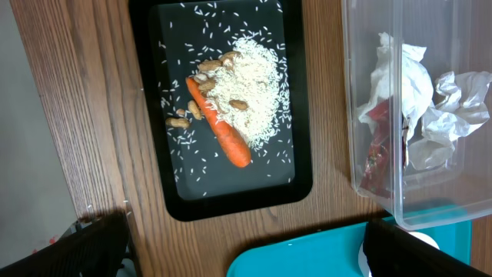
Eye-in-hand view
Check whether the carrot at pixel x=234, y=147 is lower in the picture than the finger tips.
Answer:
No.
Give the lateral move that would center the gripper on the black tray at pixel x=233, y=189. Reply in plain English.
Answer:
Should be 19 mm to the left.
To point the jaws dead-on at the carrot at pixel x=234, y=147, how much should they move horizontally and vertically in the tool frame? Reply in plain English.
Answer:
You'd move 15 mm to the left and 74 mm down.
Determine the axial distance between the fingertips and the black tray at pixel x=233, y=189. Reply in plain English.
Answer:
209 mm along the approach axis.
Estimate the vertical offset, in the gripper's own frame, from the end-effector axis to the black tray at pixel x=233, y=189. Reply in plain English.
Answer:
The gripper should go 142 mm down.
